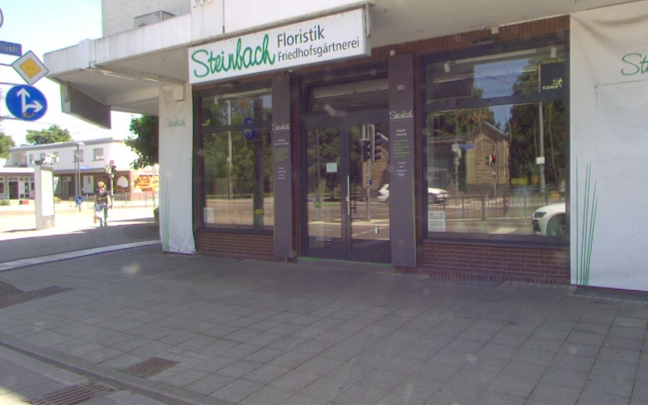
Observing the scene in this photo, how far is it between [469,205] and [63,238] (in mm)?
12726

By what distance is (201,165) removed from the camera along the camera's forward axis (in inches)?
405

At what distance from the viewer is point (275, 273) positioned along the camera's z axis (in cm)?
801

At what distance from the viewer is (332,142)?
44.9 feet

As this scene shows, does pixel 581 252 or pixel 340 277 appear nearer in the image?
pixel 581 252

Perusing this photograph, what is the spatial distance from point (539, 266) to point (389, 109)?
302 cm

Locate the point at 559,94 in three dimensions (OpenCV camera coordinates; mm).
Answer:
(2974, -1308, 6067)

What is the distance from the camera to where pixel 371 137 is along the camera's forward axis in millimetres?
15192

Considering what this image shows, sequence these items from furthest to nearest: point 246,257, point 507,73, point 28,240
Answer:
point 28,240, point 246,257, point 507,73

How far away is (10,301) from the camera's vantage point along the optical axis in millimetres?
7605

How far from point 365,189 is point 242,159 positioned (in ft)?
11.5

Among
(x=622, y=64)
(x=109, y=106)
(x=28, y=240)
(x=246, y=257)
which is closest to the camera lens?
(x=622, y=64)

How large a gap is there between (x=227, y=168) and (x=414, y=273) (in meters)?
4.59

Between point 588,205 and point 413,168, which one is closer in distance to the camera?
point 588,205

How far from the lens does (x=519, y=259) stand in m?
6.41

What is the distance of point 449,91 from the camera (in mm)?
9534

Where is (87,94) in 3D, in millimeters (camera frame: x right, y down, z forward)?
(-5025, -2241, 11531)

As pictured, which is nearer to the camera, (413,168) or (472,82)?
(413,168)

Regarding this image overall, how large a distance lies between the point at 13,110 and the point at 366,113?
225 inches

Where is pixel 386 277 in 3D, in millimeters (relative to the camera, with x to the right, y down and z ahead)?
(904, 1039, 7251)

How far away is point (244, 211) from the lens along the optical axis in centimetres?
1045

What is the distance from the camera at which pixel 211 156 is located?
10.5 m

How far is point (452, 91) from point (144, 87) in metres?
6.29
